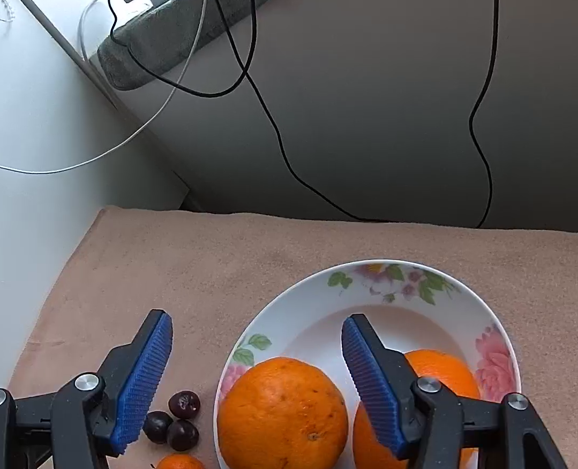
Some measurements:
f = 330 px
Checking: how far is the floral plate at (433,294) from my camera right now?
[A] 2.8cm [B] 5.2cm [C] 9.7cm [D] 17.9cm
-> [D]
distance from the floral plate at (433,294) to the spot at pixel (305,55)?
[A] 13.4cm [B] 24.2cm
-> [B]
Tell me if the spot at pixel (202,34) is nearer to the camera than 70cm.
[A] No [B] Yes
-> [B]
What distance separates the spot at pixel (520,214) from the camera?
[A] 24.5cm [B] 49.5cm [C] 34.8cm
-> [C]
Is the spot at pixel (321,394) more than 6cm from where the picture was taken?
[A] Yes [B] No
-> [A]
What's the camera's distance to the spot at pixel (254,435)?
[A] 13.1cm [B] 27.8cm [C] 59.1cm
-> [A]
